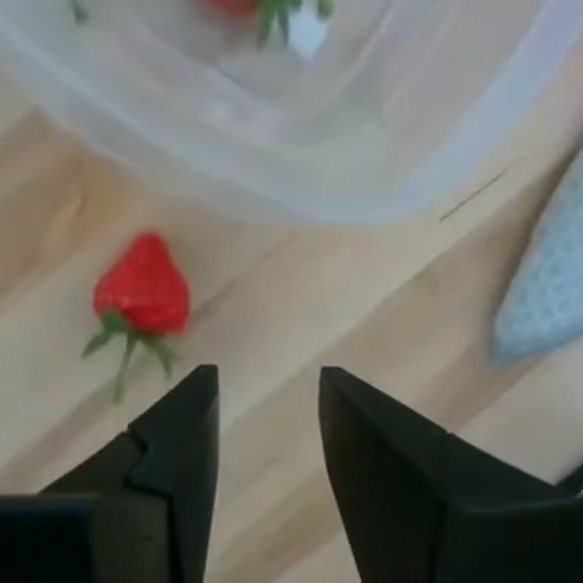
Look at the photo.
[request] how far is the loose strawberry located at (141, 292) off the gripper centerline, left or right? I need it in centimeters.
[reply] Should be 4.1 centimeters to the left.
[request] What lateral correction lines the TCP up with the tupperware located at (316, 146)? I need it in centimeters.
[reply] That's 2.8 centimeters to the right.
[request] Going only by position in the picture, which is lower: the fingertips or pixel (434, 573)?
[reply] Pixel (434, 573) is lower in the picture.
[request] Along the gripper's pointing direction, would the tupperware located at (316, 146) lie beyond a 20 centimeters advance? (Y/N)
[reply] N
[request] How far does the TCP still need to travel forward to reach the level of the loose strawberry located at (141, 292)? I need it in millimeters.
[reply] 88 millimeters in the pointing direction.
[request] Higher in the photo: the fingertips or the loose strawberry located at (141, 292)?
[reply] In the photo, the loose strawberry located at (141, 292) appears higher than the fingertips.
